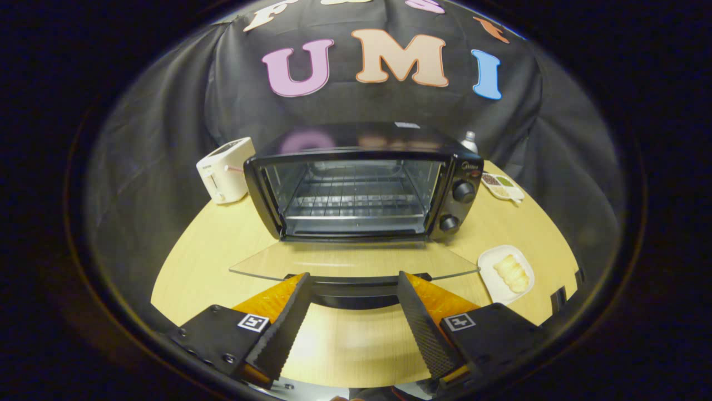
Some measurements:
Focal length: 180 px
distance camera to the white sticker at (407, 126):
35 cm.
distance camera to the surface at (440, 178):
24 cm.
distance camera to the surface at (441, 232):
30 cm.
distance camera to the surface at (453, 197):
25 cm.
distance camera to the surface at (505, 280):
24 cm.
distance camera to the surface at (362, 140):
25 cm.
